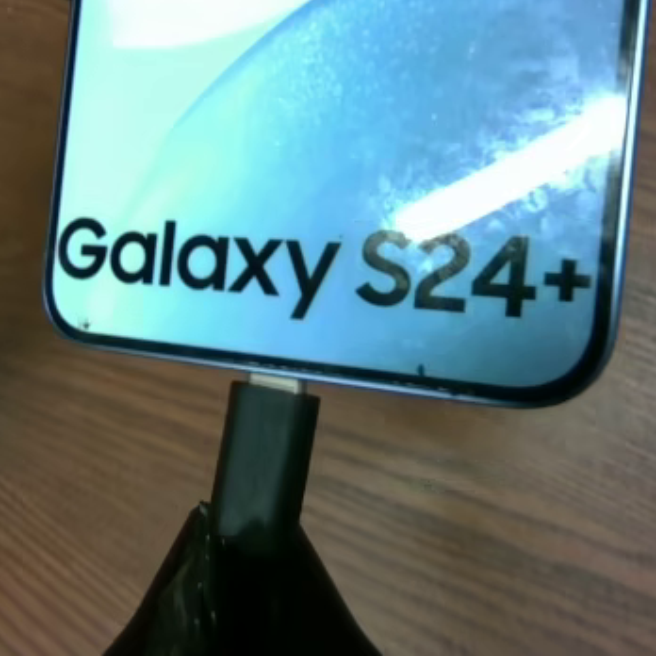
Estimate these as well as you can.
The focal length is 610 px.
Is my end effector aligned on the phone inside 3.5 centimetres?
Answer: nope
